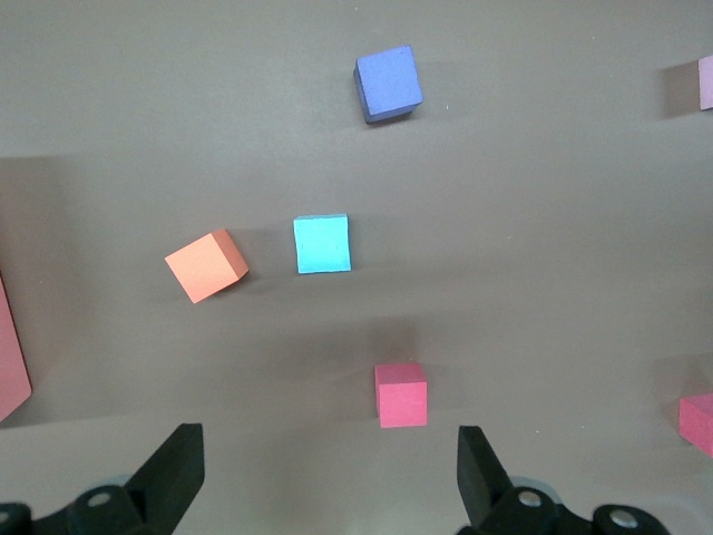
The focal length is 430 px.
The estimated depth of the spot at pixel (265,450) from the camera is 59.2 centimetres.
Looking through the camera, the spot at pixel (333,226) is about 47.7 centimetres away.
The distance between the lens and the spot at pixel (244,279) is 54.1 centimetres.
The depth of the spot at pixel (506,446) is 61.6 centimetres.
Looking through the camera, the spot at pixel (573,371) is about 59.8 centimetres away.
The spot at pixel (623,76) lies at roughly 51.8 centimetres from the camera.
The spot at pixel (663,347) appears at a camera distance of 59.9 centimetres.
